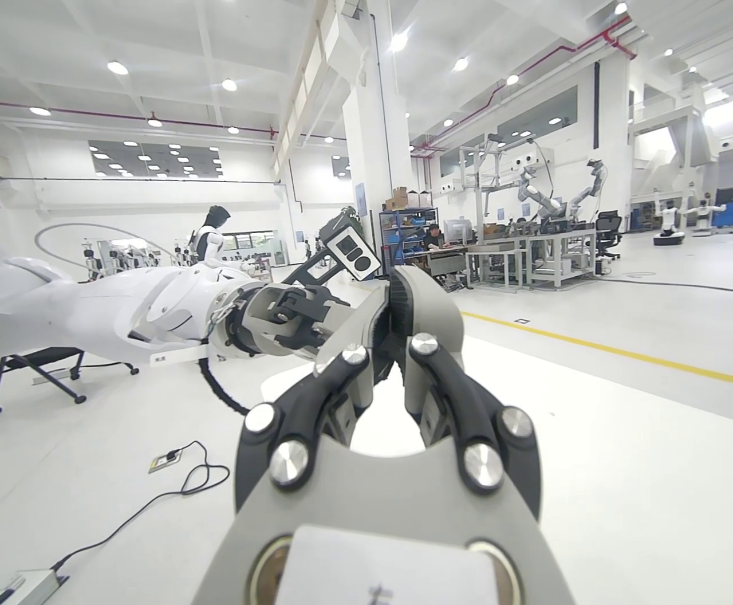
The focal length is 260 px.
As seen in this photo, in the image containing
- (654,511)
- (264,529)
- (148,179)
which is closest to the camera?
(264,529)

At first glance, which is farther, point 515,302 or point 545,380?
point 515,302

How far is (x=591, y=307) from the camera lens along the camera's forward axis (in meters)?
2.779

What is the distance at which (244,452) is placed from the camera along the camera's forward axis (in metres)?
0.063

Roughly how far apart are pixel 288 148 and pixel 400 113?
353.6 centimetres

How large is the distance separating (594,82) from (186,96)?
365.83 inches

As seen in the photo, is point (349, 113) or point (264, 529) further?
point (349, 113)

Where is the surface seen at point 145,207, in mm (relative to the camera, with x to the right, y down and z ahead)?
(-5667, -1757, 5951)

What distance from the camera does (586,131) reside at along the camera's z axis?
19.405 ft

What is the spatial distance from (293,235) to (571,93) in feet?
25.389

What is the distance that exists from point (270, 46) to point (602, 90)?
7.118 metres

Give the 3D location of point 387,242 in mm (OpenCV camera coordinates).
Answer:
(-8, -775, 4922)

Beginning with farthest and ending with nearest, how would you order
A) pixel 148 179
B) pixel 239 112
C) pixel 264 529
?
pixel 239 112, pixel 148 179, pixel 264 529

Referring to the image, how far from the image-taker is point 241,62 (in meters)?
5.366

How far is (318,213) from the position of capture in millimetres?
7335

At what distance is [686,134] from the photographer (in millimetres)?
5367

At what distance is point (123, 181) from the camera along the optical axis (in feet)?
18.886

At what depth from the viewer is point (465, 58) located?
17.670ft

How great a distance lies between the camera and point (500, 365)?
619 millimetres

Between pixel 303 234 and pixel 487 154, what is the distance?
5043 millimetres

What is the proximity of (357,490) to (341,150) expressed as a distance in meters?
8.451

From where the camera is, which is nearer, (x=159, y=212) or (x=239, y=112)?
(x=159, y=212)

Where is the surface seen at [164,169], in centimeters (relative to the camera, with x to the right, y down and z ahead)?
(-560.1, -283.4, 639.3)
